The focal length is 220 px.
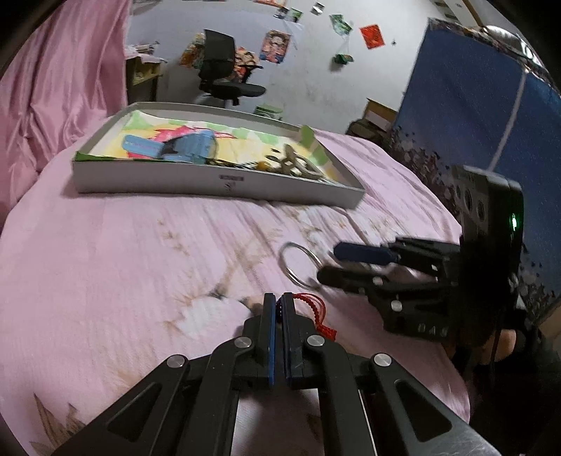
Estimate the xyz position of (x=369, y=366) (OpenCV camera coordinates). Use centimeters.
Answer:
(3.4, 4.5, 6.5)

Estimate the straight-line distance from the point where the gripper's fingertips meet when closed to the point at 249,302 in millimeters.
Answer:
20

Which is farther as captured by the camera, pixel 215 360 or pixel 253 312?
pixel 253 312

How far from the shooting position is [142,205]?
0.507ft

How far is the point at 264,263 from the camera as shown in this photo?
152mm

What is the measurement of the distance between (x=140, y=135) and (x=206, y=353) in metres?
0.315

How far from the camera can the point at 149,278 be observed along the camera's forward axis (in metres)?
0.106

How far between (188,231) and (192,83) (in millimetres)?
2094

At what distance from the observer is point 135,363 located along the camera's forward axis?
7.0 cm

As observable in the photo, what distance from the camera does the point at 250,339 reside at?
0.257 ft

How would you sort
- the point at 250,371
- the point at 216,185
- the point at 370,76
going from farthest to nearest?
the point at 370,76 > the point at 216,185 > the point at 250,371

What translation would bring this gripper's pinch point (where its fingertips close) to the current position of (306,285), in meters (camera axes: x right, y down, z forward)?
(0.022, -0.005, 0.025)

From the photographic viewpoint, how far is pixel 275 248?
0.171 meters

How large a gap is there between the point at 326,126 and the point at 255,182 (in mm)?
2584

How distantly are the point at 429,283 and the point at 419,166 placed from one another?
1.314 metres

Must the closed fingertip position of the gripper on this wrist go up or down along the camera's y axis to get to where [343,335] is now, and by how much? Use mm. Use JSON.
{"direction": "down", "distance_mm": 25}

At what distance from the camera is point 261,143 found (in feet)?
1.130

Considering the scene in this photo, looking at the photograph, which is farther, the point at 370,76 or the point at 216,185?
the point at 370,76

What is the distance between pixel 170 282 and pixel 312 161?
32.2 centimetres

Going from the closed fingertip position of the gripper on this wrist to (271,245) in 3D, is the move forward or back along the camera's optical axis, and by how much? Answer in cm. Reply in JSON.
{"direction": "forward", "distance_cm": 4.2}

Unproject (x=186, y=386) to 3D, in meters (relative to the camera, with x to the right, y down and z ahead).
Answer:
(-0.031, 0.049, 0.058)

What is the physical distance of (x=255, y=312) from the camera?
11.3 centimetres

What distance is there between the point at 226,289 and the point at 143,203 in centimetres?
11.2

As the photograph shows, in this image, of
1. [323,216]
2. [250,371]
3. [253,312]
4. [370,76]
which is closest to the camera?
[250,371]

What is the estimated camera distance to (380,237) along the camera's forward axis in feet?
0.787

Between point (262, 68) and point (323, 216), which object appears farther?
point (262, 68)

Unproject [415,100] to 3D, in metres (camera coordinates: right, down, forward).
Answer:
(0.898, -0.935, 0.947)
